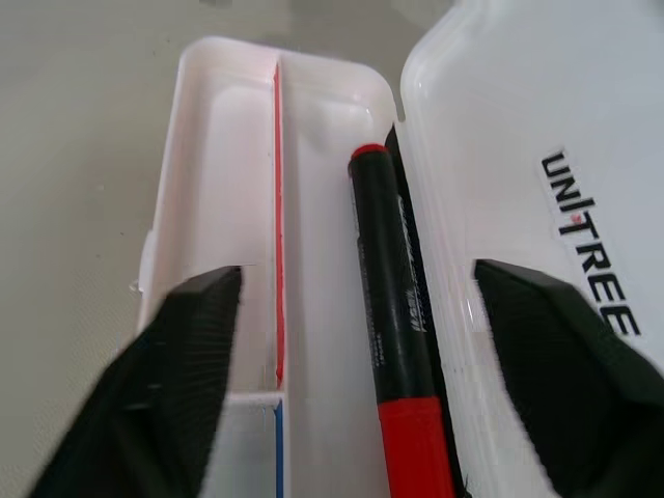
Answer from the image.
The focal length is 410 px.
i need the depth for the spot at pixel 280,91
18.4 centimetres
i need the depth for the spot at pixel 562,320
7.0 centimetres
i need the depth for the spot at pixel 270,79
19.1 centimetres
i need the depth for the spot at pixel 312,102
19.4 centimetres
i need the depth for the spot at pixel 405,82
17.5 centimetres
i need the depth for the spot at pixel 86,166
15.6 centimetres
